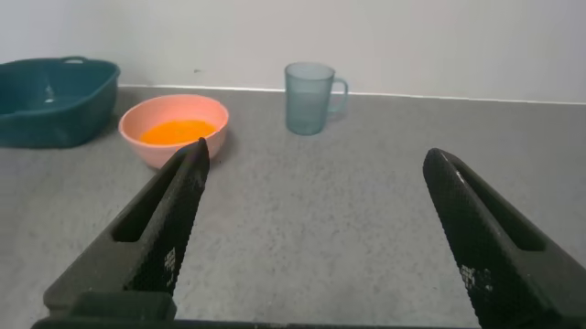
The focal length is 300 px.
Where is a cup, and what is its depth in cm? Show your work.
Pixel: (302, 101)
Endpoints: (316, 63), (317, 132)
Size in the image = sqrt((317 - 316)^2 + (132 - 63)^2) = 69 px
Real size: about 12.6 cm
Distance = focal length * real size / size in the image = 300 * 12.6 / 69 = 54.8 cm
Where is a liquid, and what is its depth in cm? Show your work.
Pixel: (176, 132)
Endpoints: (140, 137), (213, 127)
Size in the image = sqrt((213 - 140)^2 + (137 - 127)^2) = 74 px
Real size: about 11.0 cm
Distance = focal length * real size / size in the image = 300 * 11.0 / 74 = 44.6 cm
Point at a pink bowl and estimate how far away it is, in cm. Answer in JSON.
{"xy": [171, 108], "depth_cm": 48.2}
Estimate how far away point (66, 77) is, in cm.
56.4
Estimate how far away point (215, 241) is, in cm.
34.8
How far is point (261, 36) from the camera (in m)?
0.617
